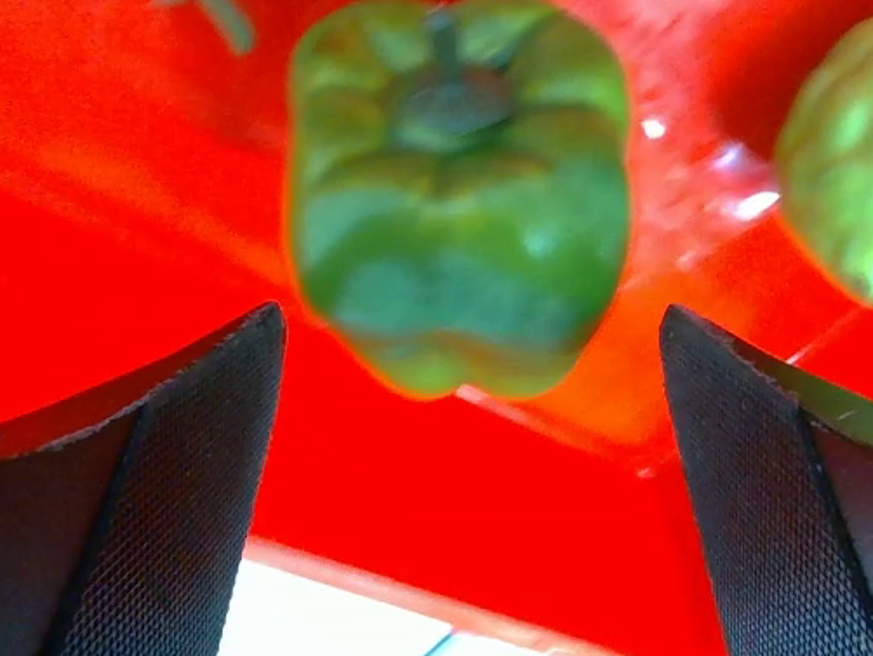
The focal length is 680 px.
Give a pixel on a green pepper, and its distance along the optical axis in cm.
x=456, y=183, 12.4cm
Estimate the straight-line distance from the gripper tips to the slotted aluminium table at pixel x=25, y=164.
I'd need a view that shows the slotted aluminium table, and this one doesn't.
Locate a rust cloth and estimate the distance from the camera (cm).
I don't see any rust cloth in this image.
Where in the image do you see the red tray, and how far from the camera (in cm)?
x=63, y=235, 18.5cm
